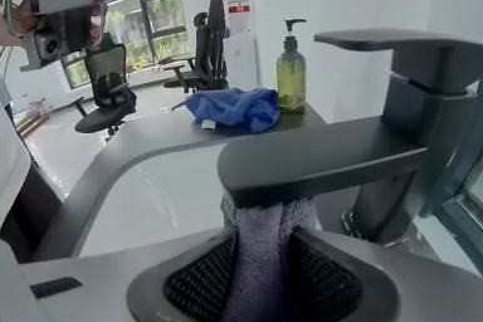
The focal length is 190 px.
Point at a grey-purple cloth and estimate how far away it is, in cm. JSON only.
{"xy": [257, 302], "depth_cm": 8.8}
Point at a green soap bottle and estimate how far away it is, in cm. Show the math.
Position in the image: (293, 77)
Endpoints: (291, 19), (291, 112)
Apparent size = 112 - 19 = 93 px
Actual size ~ 18.5 cm
Depth = focal length * actual size / apparent size = 190 * 18.5 / 93 = 37.8 cm
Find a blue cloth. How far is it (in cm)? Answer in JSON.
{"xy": [234, 107], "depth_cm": 36.1}
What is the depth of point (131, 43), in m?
3.50
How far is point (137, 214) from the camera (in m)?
0.22
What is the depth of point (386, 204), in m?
0.12
